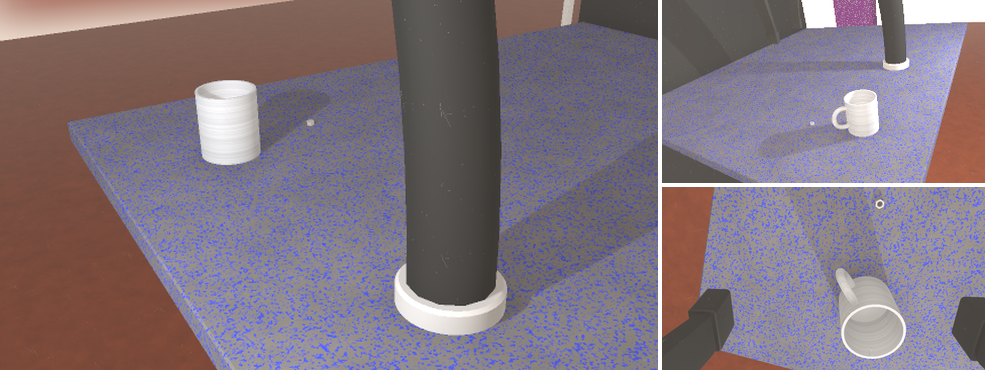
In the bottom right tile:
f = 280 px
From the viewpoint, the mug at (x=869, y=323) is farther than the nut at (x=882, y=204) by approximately 2.3 inches.
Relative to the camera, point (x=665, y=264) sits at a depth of 50.0 inches.
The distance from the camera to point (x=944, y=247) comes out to 14.2 inches.
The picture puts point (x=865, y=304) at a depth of 12.0 inches.
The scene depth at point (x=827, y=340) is 16.4 inches.
